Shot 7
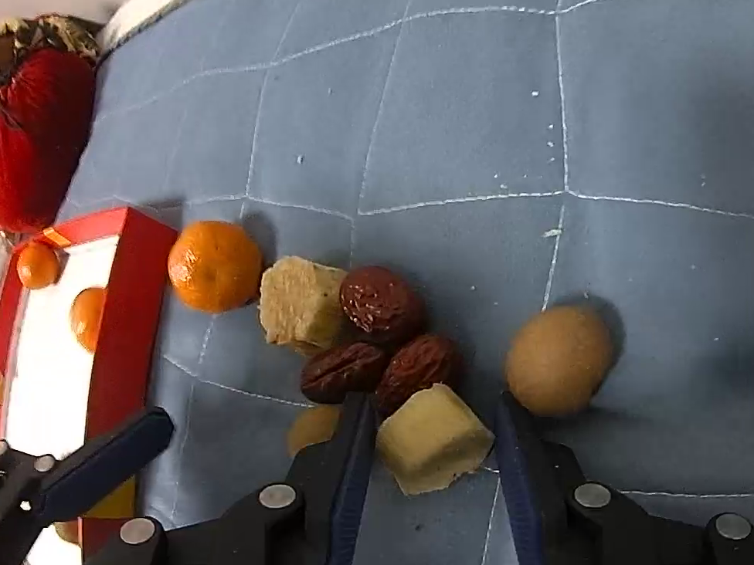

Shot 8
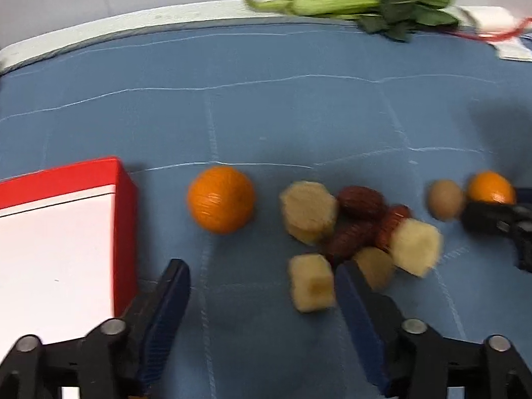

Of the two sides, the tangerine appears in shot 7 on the left.
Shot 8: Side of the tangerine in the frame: right.
